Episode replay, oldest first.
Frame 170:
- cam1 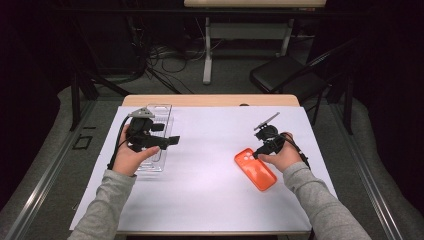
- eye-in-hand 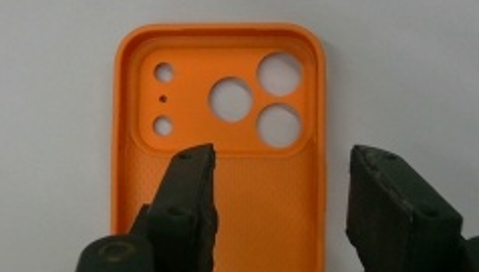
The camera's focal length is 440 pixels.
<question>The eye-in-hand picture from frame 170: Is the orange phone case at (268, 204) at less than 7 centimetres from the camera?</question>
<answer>No</answer>
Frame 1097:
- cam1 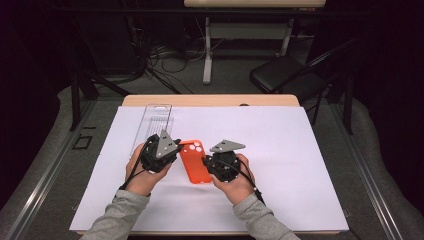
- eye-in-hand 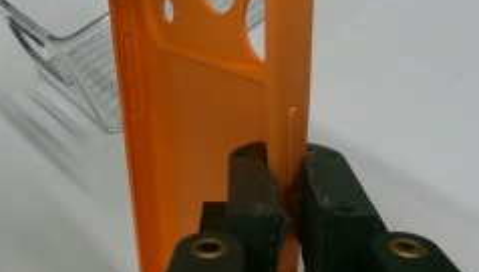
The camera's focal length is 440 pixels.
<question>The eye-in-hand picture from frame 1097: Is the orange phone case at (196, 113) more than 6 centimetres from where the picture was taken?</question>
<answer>Yes</answer>
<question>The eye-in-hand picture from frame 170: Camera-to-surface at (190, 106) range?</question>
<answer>16.6 centimetres</answer>
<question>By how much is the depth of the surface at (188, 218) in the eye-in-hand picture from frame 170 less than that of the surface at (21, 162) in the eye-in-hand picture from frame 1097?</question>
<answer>19.3 centimetres</answer>
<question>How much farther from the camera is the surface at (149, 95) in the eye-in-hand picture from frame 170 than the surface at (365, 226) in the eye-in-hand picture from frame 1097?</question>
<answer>9.4 centimetres</answer>
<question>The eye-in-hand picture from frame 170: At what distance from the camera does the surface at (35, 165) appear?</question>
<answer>17.0 centimetres</answer>
